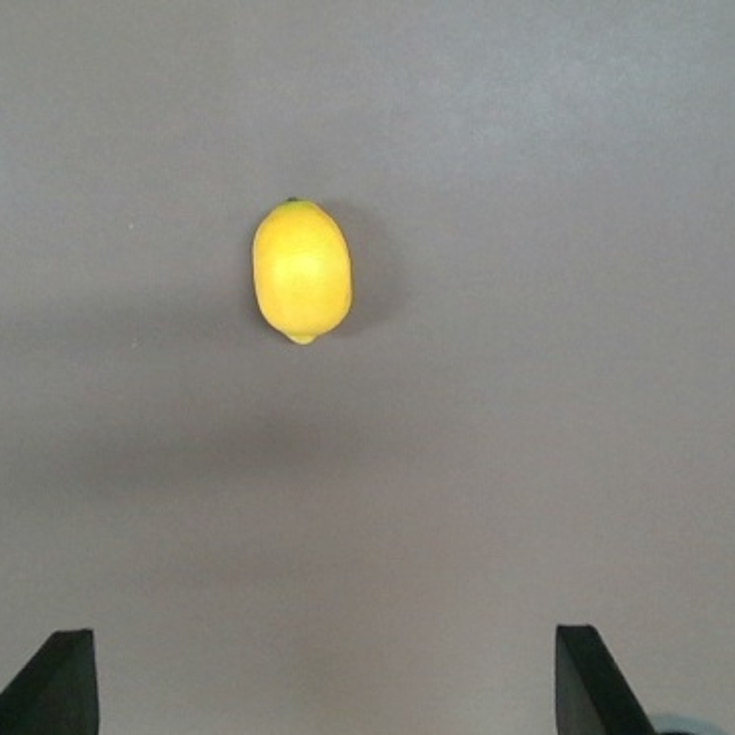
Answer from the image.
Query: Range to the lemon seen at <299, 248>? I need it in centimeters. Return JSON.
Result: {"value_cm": 48}
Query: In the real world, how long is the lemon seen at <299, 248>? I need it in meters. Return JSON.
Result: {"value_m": 0.09}
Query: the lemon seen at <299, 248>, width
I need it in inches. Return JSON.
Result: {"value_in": 2}
